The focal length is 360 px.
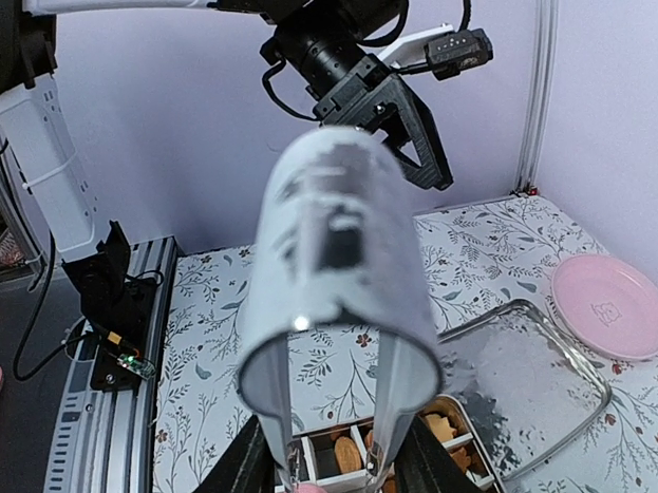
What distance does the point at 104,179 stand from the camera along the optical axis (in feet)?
1.717

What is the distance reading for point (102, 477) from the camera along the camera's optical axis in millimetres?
267

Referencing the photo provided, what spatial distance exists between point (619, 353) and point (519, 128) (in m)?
0.483

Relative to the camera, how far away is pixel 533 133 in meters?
0.629

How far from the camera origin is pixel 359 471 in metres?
0.242

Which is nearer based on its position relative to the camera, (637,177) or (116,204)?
(637,177)

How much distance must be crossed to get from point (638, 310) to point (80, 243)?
71.0 centimetres

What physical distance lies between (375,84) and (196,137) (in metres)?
0.379

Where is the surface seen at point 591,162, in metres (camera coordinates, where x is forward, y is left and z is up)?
(0.512, -0.469, 0.150)

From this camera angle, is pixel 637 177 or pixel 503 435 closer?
pixel 503 435

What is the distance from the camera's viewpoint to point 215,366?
1.278 feet

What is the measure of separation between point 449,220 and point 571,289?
24.1cm

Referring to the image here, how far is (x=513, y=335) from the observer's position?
387 mm

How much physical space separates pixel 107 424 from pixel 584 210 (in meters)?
0.809

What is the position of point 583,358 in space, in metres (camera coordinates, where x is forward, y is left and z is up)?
(0.339, -0.301, -0.133)

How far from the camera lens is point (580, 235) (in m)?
0.530

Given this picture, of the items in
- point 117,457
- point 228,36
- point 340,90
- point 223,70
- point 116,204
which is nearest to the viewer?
point 340,90

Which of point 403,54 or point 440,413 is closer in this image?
point 403,54

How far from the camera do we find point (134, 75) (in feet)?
1.452

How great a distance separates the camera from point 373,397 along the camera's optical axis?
1.141 ft

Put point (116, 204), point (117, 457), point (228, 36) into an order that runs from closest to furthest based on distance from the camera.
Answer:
1. point (117, 457)
2. point (228, 36)
3. point (116, 204)

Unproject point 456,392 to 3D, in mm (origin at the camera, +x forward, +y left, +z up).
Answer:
(337, -133, -151)

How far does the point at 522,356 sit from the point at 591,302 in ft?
0.514
